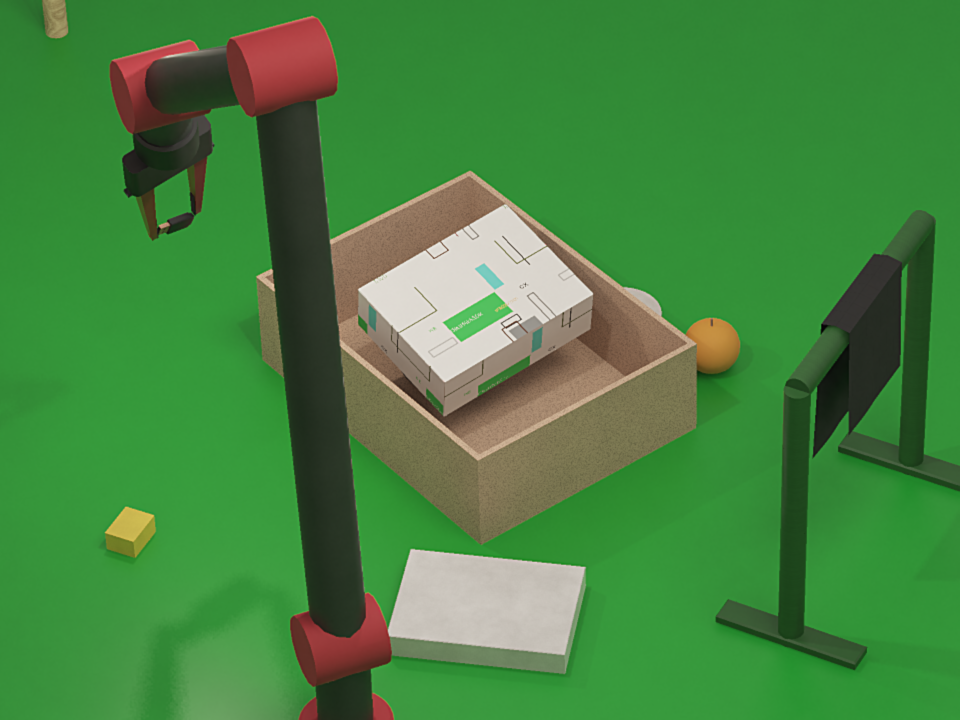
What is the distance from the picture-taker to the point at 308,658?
432.6 centimetres

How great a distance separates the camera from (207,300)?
196.73 inches

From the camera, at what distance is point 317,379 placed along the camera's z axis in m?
4.134

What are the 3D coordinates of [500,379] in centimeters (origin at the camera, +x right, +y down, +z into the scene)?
(2.2, 2.1, 476.9)

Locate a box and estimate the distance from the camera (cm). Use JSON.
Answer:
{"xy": [474, 309], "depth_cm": 475.4}

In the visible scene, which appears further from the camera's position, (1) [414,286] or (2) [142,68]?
(1) [414,286]

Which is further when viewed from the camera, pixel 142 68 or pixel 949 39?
pixel 949 39

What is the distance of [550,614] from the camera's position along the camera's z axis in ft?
14.895

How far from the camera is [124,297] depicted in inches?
197.05

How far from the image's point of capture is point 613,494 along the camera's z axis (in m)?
4.724

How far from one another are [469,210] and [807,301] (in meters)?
0.399

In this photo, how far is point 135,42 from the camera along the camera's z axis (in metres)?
5.388

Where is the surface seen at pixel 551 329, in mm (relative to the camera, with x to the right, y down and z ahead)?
(78, -33, 4766)

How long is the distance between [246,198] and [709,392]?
645mm

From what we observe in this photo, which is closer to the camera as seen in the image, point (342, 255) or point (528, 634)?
point (528, 634)

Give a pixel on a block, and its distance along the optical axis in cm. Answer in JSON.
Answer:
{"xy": [130, 532], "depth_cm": 466.2}

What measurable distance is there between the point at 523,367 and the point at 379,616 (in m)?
0.538

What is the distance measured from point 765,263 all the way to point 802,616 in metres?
0.633

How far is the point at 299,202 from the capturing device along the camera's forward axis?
401.8 cm
